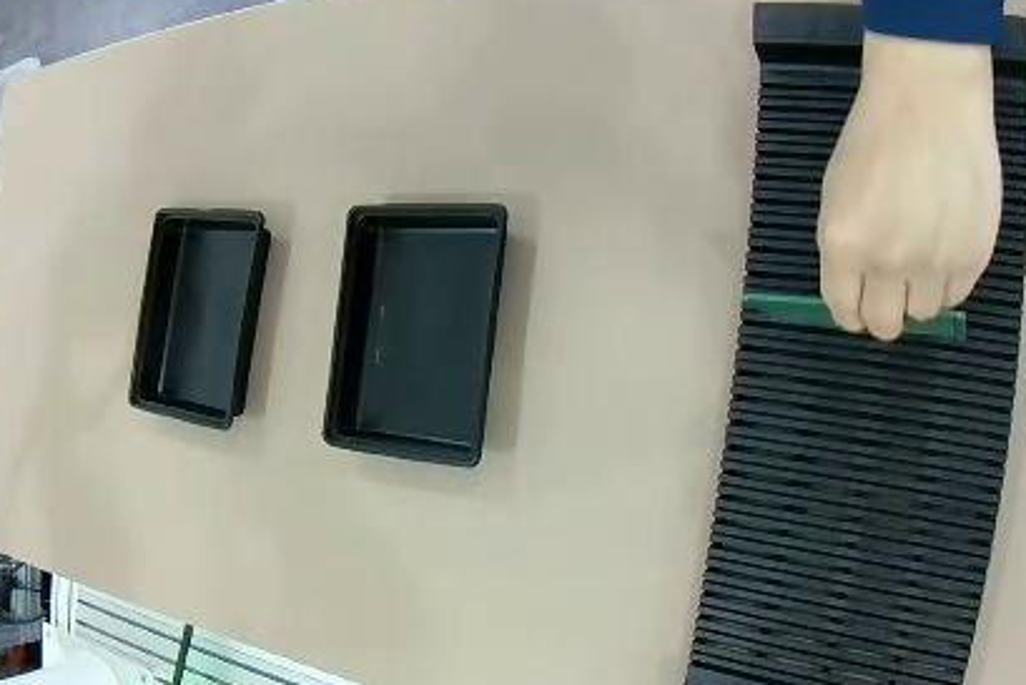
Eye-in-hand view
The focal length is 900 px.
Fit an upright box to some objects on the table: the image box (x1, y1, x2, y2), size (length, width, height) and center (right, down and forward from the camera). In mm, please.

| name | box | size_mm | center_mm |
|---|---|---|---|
| black plastic tray | [324, 206, 507, 467] | [188, 128, 22] | [-73, -8, 679] |

